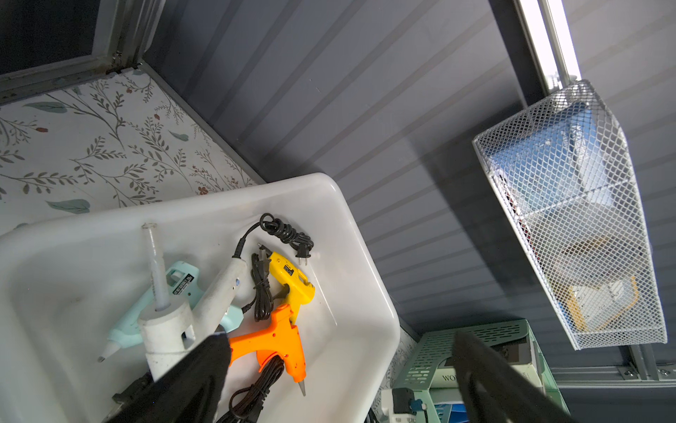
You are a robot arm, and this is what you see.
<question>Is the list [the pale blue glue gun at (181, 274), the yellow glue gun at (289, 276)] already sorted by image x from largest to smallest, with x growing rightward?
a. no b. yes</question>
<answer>a. no</answer>
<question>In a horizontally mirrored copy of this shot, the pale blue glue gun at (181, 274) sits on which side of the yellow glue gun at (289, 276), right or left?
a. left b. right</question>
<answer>b. right</answer>
